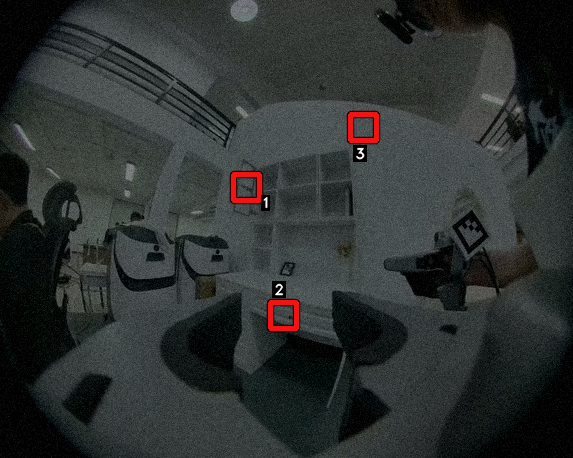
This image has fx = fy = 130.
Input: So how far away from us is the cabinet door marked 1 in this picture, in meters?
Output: ~1.30 m
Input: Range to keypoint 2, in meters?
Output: ~0.68 m
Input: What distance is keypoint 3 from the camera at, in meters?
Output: ~1.22 m
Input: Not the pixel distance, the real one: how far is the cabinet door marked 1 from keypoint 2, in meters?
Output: ~1.16 m
